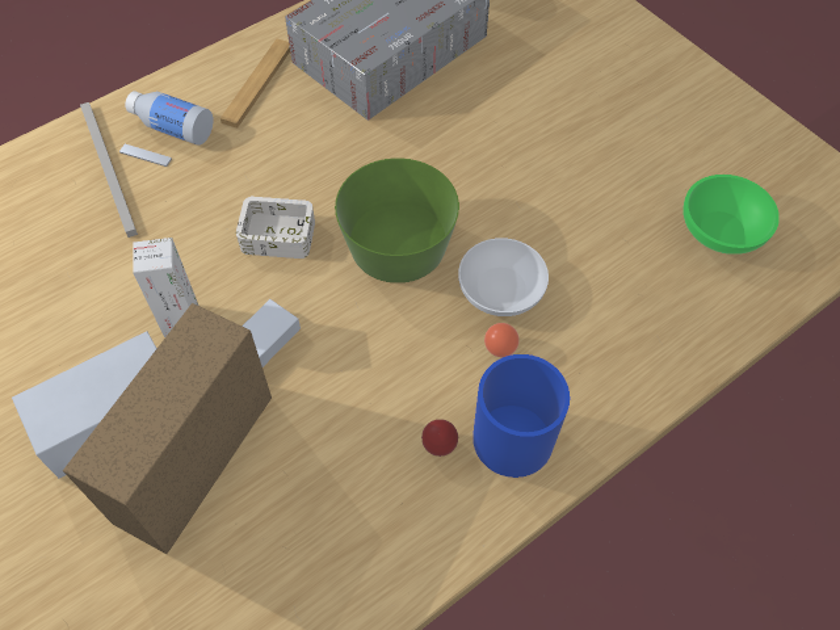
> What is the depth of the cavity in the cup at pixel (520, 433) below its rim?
109 millimeters
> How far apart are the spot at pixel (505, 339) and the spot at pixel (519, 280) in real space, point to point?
112 millimeters
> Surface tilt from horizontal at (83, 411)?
0 degrees
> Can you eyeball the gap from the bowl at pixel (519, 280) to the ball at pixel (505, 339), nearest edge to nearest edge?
12 millimeters
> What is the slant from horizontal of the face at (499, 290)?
0 degrees
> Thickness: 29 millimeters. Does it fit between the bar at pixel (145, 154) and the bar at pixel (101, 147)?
No
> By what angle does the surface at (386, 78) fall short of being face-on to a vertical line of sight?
90 degrees
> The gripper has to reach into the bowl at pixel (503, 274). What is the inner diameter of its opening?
103 millimeters
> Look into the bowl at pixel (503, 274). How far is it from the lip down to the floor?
28 millimeters
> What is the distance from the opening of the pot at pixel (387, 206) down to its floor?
69 millimeters
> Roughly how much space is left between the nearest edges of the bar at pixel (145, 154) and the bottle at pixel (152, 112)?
28 millimeters
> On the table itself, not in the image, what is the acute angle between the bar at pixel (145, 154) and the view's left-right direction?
20 degrees
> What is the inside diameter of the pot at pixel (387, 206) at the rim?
144 millimeters
